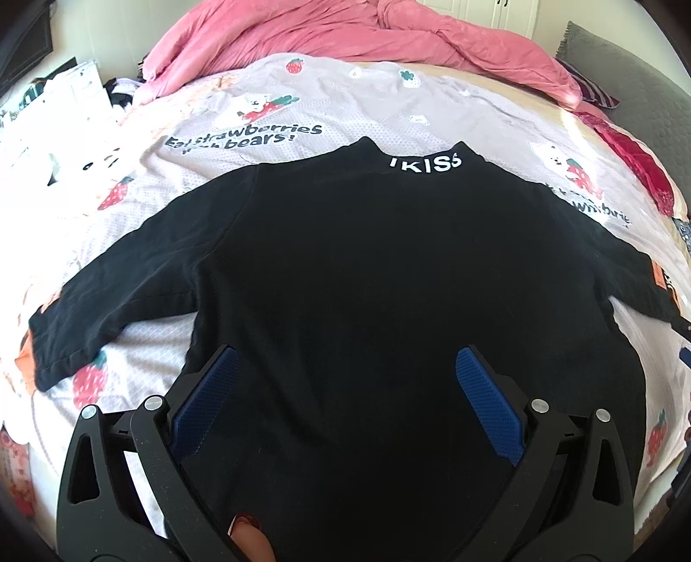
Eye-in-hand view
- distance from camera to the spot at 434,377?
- 0.156 m
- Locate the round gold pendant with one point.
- I can't tell, because I don't see any round gold pendant.
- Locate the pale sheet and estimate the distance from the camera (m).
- 181,181, 0.257 m
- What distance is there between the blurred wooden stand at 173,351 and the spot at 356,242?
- I can't find the blurred wooden stand in this picture.
